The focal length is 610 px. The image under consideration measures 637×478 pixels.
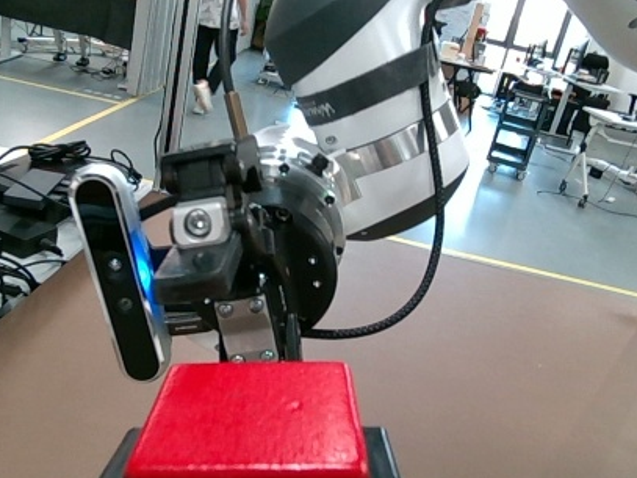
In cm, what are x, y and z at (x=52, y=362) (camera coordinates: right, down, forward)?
(-35.1, 16.3, 78.6)

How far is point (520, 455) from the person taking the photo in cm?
83.5

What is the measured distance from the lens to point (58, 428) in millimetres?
685

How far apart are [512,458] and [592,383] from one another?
12.73 inches

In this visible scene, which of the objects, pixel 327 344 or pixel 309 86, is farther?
pixel 327 344

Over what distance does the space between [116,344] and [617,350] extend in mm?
1137

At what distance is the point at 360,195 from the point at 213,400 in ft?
0.94

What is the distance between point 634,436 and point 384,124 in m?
0.79

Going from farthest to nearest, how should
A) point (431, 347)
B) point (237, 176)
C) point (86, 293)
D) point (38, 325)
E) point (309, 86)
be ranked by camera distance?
point (431, 347)
point (86, 293)
point (38, 325)
point (309, 86)
point (237, 176)

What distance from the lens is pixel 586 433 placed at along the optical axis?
3.011 feet

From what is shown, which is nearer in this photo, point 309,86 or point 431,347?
point 309,86

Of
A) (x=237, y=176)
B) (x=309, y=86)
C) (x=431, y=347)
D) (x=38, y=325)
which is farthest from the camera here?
(x=431, y=347)

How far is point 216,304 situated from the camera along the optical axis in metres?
0.34

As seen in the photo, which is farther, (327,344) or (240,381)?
(327,344)

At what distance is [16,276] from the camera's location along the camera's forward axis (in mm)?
930

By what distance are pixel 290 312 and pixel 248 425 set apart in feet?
0.76

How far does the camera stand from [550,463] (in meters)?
0.83

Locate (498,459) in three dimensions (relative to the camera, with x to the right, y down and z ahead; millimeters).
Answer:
(237, 292, 813)

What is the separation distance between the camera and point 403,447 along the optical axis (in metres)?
0.80

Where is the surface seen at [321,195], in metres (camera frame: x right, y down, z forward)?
(0.002, -0.028, 0.382)

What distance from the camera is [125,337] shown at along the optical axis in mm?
313

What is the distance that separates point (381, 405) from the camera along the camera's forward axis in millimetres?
867

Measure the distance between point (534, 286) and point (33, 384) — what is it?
3.582 ft
